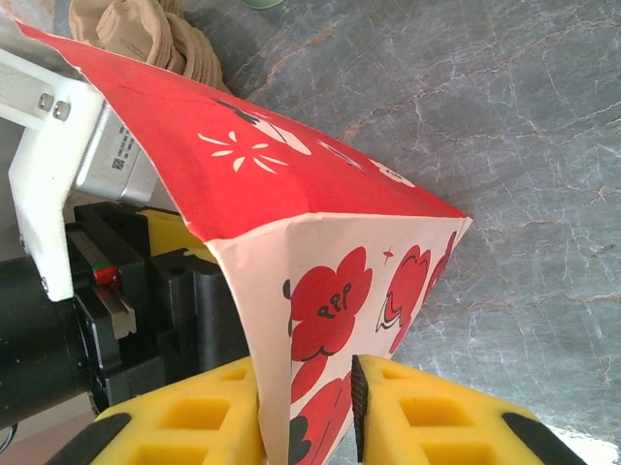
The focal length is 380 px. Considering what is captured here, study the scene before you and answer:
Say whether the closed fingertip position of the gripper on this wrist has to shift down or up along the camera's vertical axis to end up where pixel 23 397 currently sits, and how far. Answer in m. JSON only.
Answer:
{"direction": "down", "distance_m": 0.019}

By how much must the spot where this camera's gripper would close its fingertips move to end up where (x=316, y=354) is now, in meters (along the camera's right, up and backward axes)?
(0.000, 0.000, -0.012)

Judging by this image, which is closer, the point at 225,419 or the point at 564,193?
the point at 225,419

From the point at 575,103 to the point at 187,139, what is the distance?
0.277 m

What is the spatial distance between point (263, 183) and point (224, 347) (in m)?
0.088

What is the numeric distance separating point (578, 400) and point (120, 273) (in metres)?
0.290

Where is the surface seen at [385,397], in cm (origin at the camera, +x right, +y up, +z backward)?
(1.3, -3.1, -6.9)

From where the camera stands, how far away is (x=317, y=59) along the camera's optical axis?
1.178 ft

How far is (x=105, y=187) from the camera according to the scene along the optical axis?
12.1cm

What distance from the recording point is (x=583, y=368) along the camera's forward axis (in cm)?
25.0

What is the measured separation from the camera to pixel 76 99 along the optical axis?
0.109 m

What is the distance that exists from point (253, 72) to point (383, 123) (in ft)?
0.531

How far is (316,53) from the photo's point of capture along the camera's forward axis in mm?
359

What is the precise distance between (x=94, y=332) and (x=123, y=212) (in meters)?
0.073

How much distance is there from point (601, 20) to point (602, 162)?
3.70 inches

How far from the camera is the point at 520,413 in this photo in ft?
0.208

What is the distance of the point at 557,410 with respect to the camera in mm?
257

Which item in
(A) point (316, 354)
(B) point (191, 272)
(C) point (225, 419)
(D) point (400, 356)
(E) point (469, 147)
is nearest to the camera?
(C) point (225, 419)

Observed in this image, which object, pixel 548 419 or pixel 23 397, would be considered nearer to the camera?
pixel 23 397

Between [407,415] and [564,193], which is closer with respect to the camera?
[407,415]

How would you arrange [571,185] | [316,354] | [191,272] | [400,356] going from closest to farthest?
[316,354], [191,272], [571,185], [400,356]

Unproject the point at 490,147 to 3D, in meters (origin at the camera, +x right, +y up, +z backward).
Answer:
(0.131, 0.061, -0.282)

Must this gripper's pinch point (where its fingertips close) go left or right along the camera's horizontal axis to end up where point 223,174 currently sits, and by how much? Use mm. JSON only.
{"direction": "left", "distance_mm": 19}

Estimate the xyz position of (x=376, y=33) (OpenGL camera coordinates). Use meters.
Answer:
(0.055, 0.171, -0.329)

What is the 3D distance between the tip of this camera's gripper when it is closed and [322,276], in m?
0.023

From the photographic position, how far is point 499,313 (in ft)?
0.907

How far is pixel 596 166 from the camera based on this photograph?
0.249m
